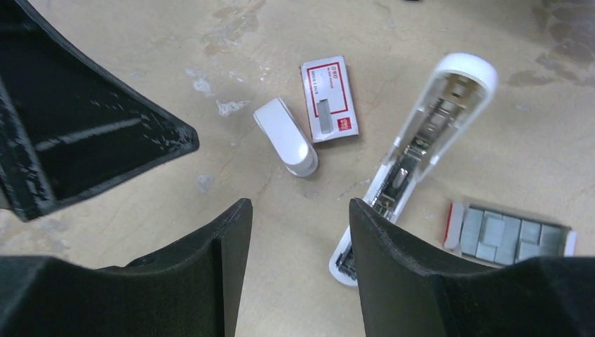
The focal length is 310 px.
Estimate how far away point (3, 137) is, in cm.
9.8
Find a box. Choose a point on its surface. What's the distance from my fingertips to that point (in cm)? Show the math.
Where the fingertips would meet: at (299, 204), depth: about 15.0 cm
Box: at (329, 101), depth: about 24.4 cm
Forward = object depth - fingertip depth = 24.4 - 15.0 = 9.4 cm
Right of the fingertips: about 2.3 cm
Down from the fingertips: about -7.3 cm
Straight-line distance = sqrt(forward^2 + right^2 + down^2) = sqrt(9.4^2 + 2.3^2 + (-7.3)^2) = 12.1 cm
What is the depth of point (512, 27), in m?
0.246
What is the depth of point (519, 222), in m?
0.218
